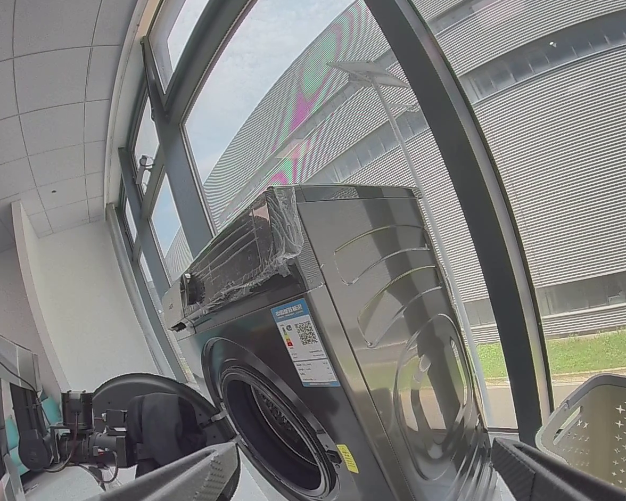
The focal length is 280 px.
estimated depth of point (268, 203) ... 316 mm
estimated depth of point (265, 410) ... 651 mm
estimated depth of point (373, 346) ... 336 mm
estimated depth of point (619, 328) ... 384 mm
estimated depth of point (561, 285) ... 489 mm
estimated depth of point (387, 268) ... 412 mm
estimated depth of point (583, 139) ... 414 mm
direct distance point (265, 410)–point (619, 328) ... 926 mm
